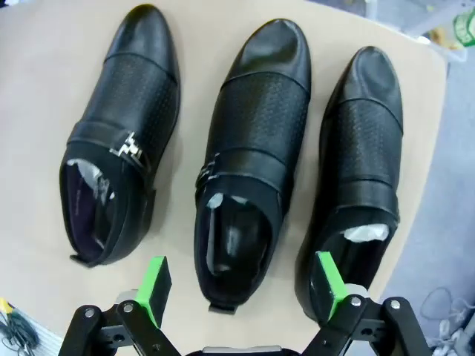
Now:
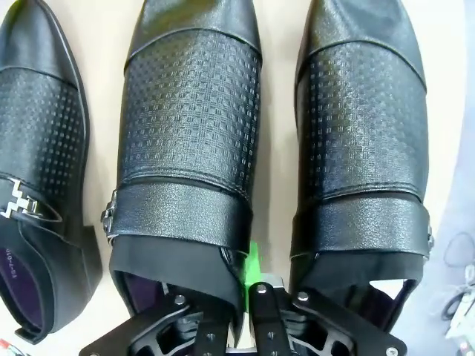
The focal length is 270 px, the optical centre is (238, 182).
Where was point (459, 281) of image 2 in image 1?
[433, 333]
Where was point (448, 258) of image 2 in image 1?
[425, 309]
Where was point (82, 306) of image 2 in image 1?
[129, 250]
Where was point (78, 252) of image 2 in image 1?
[145, 203]
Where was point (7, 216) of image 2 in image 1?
[118, 155]
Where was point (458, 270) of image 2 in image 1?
[433, 322]
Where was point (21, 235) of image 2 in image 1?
[124, 171]
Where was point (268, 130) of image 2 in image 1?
[301, 145]
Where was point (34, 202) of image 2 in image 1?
[140, 150]
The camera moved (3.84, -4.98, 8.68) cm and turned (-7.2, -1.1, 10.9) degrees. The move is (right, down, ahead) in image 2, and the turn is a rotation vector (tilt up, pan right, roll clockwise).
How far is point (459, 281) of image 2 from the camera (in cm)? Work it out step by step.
Same point in image 1: (433, 333)
Lens distortion: too large to triangulate
Depth by eye ≈ 123.8 cm
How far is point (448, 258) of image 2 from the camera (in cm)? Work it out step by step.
Same point in image 1: (425, 309)
Lens distortion: too large to triangulate
Depth by eye ≈ 118.1 cm
